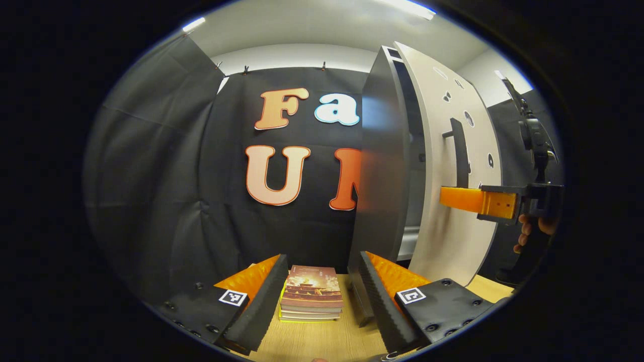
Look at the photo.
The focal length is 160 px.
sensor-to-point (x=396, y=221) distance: 261 mm
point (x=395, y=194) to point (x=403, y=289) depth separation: 210 mm
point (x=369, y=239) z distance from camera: 396 mm
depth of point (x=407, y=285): 75 mm
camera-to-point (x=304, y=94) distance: 768 mm
